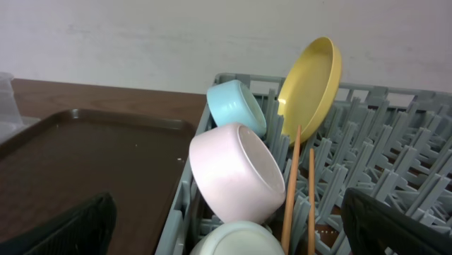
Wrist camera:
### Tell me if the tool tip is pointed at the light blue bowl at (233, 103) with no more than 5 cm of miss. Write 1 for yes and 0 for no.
1

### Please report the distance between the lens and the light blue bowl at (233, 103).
32.1 cm

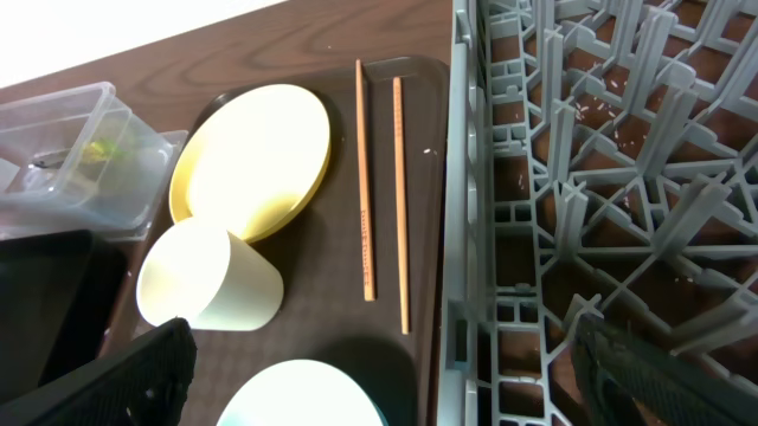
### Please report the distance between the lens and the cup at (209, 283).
25.0 cm

